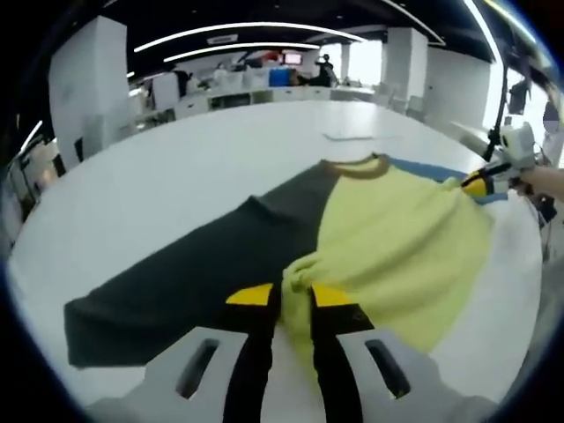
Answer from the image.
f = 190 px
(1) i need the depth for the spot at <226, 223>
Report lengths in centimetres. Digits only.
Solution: 20
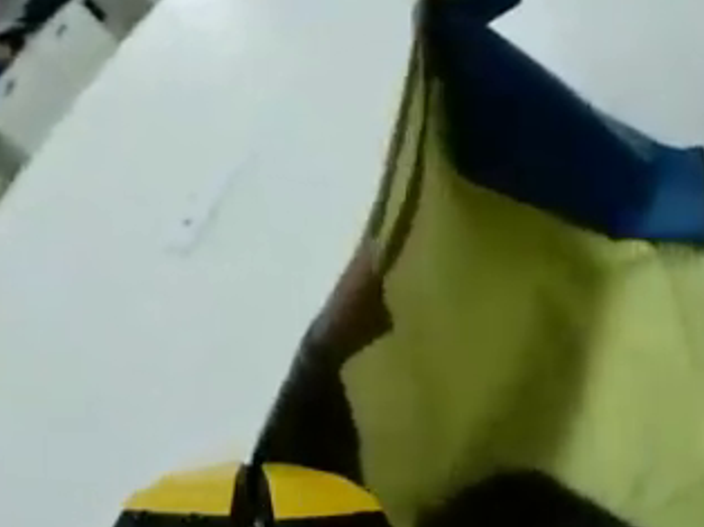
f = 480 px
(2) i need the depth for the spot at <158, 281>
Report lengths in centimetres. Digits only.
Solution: 44
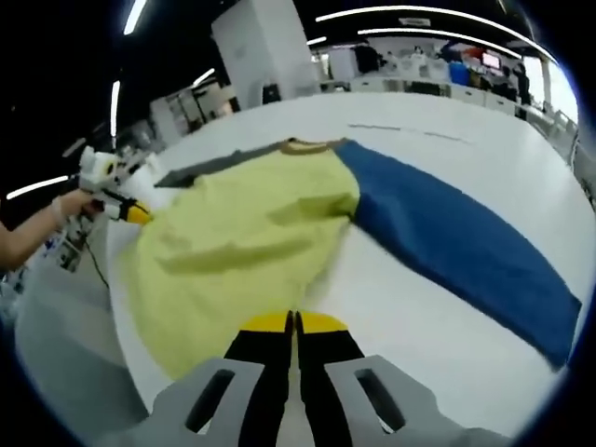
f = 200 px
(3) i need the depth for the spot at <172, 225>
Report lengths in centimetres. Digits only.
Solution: 26
